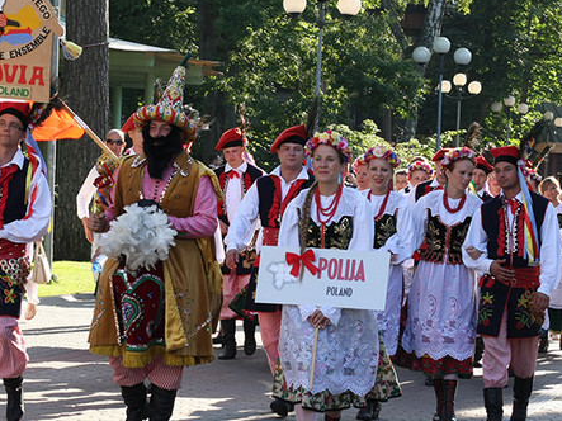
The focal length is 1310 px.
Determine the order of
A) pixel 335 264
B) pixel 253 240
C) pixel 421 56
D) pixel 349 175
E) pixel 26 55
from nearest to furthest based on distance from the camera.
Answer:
1. pixel 335 264
2. pixel 26 55
3. pixel 253 240
4. pixel 349 175
5. pixel 421 56

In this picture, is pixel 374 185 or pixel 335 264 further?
pixel 374 185

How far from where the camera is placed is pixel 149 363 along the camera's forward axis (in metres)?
8.03

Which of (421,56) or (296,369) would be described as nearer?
(296,369)

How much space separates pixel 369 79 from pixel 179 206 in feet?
85.4

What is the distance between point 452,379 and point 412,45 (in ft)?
138

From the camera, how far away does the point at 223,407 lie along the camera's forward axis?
9982 mm

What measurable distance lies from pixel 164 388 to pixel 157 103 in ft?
6.29

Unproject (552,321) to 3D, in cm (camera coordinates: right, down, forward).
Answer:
(305, 125, 1464)

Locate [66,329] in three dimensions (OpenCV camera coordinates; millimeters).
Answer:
(-2468, 1366, 15121)

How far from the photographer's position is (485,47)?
1944 inches

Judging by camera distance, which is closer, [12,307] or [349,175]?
[12,307]

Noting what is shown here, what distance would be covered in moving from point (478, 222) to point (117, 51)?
726 inches

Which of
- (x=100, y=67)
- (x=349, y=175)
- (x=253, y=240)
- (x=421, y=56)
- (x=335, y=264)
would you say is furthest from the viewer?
(x=421, y=56)

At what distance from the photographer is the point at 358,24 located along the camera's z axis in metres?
35.4

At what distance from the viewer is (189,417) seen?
31.0 ft

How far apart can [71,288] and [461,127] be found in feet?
108

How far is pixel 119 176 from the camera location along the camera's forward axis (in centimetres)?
823

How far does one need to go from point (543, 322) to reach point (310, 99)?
24.3m

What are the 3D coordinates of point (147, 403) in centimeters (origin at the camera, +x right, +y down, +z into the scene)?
(-89, 129, 877)

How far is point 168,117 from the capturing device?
810 cm

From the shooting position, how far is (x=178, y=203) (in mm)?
8070

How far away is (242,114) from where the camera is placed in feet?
41.7
